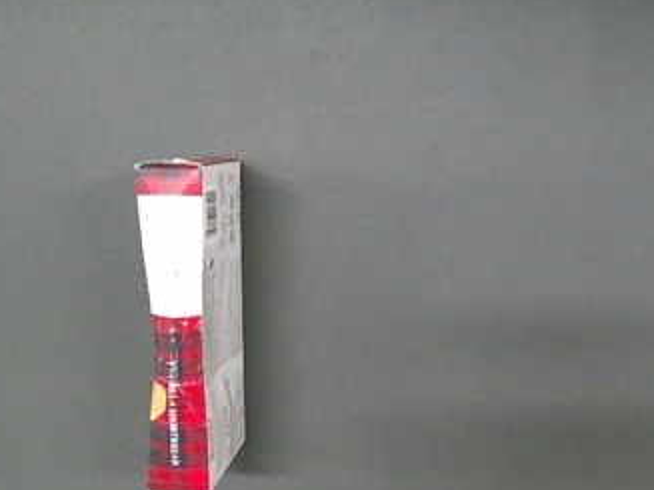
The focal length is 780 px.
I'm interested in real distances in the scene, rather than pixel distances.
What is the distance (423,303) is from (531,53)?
0.18 m

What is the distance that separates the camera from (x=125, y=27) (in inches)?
21.41

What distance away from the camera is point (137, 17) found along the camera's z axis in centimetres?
54.2

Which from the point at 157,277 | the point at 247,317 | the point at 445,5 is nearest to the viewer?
the point at 157,277

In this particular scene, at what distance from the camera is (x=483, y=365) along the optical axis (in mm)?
544

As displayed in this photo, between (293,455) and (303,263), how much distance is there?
0.471ft

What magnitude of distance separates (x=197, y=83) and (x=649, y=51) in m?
0.30

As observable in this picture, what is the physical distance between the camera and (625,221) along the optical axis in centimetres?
51.9

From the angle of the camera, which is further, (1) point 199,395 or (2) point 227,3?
(2) point 227,3

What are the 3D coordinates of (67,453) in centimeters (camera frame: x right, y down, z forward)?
(-19.0, 15.4, 58.9)

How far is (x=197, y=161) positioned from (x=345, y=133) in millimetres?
99

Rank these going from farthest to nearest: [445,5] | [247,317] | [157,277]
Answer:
1. [247,317]
2. [445,5]
3. [157,277]

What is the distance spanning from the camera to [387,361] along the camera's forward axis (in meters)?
0.55

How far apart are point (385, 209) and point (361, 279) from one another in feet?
0.17

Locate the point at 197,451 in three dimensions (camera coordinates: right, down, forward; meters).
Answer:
(-0.078, 0.126, 0.477)

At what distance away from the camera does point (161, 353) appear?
47.4 cm

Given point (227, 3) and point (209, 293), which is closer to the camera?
point (209, 293)

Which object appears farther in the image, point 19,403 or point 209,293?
point 19,403

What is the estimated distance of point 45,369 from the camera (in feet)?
1.91

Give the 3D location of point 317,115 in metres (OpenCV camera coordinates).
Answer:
(-0.005, -0.087, 0.536)

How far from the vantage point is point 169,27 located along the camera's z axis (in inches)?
21.27

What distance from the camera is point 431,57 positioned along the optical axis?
0.52 m

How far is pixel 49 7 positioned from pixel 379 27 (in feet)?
0.71
